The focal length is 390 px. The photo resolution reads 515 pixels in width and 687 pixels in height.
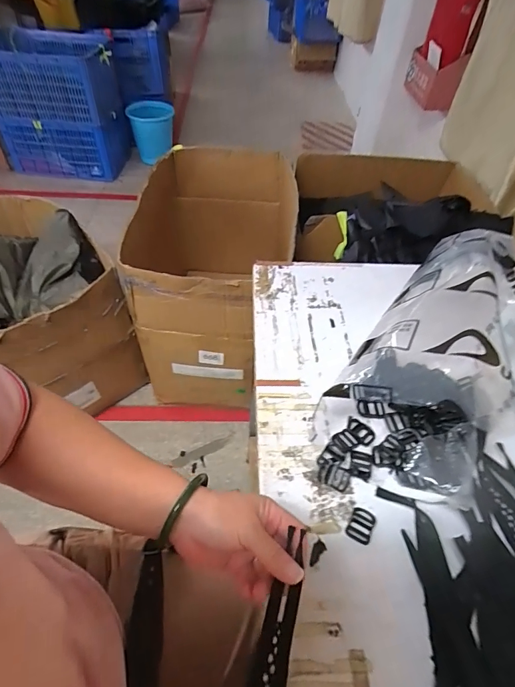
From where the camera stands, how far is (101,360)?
1107mm

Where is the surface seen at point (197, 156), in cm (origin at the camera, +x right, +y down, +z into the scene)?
(-19.9, -61.9, 129.5)

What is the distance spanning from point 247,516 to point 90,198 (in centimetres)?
213.7

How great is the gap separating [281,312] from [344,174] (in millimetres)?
964

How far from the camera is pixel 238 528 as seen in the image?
0.341 m

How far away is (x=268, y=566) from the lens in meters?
0.331

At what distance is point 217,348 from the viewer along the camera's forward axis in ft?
3.577

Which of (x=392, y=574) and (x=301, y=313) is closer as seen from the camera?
(x=392, y=574)

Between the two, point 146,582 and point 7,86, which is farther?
point 7,86

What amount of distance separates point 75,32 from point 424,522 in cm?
256.7

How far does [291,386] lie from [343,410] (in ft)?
0.249

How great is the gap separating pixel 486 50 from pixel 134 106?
166.2cm

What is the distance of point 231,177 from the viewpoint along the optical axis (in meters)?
1.397

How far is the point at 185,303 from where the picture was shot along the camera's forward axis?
3.231ft

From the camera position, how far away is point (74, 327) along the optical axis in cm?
96.4

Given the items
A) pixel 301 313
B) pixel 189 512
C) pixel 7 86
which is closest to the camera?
pixel 189 512

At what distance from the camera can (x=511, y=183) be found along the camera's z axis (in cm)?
115.1

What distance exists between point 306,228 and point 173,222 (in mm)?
733

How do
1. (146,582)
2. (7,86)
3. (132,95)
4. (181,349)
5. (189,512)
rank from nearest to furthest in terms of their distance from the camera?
(189,512), (146,582), (181,349), (7,86), (132,95)

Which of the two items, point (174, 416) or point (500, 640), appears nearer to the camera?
point (500, 640)

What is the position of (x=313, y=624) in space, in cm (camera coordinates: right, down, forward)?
(5.3, 26.5, 36.9)

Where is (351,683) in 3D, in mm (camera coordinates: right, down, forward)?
(82, 297, 343)

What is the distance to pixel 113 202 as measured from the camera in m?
2.078
